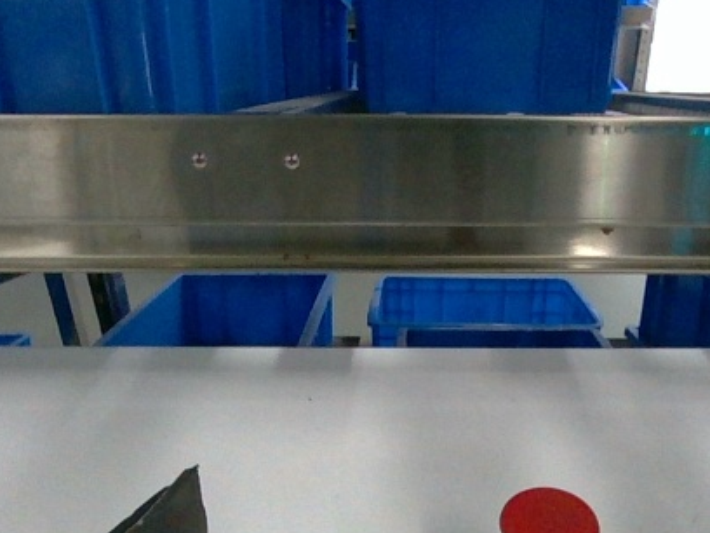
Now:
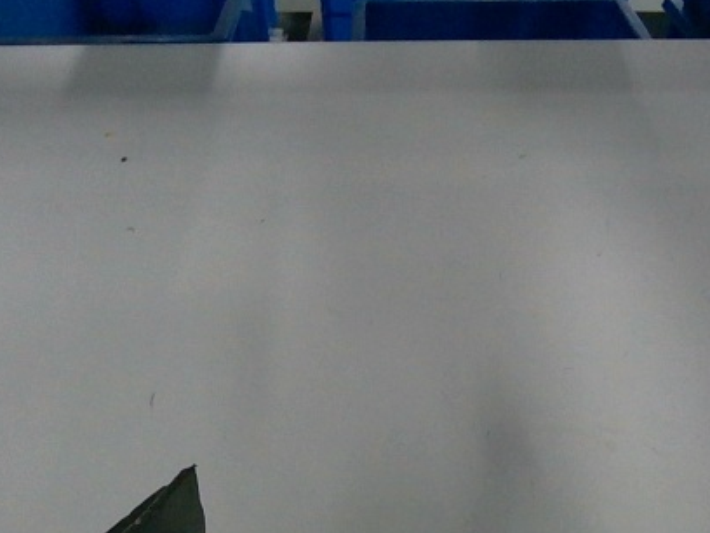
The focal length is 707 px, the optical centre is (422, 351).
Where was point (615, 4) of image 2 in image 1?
[590, 332]
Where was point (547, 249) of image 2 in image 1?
[529, 441]
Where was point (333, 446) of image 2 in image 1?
[427, 518]
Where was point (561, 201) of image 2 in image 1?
[536, 420]
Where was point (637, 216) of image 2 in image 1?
[575, 427]
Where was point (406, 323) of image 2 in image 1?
[459, 470]
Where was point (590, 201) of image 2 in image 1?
[551, 420]
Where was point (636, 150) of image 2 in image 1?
[575, 398]
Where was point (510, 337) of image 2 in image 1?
[511, 477]
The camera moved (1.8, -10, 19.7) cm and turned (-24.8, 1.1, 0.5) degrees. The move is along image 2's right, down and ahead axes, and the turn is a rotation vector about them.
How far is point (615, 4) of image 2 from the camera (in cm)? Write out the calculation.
In image 1: (590, 332)
Lens distortion: small
Without the rotation = (590, 332) rotated by (24.8, -1.1, -0.5) degrees = (592, 0)
Shift in x = 592 - 615 = -23 px
Pixels from centre = 592 - 422 = 170 px
Depth = (focal length · move right - pixels from centre · move ahead) / shift = (707 · 1.8 - 170 · 19.7) / (-23) = (1272.6 - 3349) / (-23) = -2076.4 / (-23) = 90.3 cm
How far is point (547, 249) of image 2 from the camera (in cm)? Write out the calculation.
In image 1: (529, 441)
Lens distortion: small
Without the rotation = (529, 441) rotated by (24.8, -1.1, -0.5) degrees = (518, 127)
Shift in y = 127 - 249 = -122 px
Pixels from centre = 127 - 351 = -224 px
Depth = (focal length · move down - pixels from centre · move ahead) / shift = (707 · (-10) - (-224) · 19.7) / (-122) = (-7070 - (-4412.8)) / (-122) = -2657.2 / (-122) = 21.8 cm
